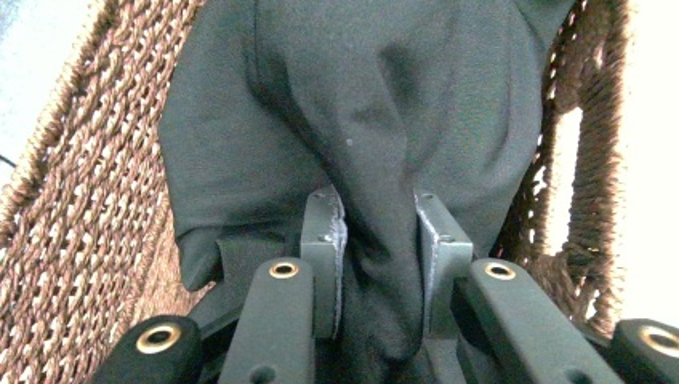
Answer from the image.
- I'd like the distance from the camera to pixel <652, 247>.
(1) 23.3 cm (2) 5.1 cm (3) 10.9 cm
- (1) 23.3 cm
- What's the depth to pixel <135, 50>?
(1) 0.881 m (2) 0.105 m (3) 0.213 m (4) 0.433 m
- (3) 0.213 m
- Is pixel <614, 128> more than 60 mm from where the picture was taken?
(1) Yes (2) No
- (1) Yes
